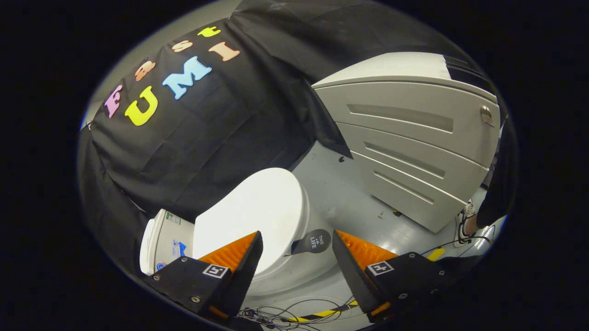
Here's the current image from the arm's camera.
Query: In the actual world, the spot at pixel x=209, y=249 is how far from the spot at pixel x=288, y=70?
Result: about 1.191 meters
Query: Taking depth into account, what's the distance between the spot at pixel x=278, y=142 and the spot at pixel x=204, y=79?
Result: about 0.841 meters
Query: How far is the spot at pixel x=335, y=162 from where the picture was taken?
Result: about 0.856 meters
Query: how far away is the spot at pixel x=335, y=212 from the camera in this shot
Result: about 0.654 meters
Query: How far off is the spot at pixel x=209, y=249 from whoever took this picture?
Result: about 0.290 meters
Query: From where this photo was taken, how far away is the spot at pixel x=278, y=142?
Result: about 1.120 meters
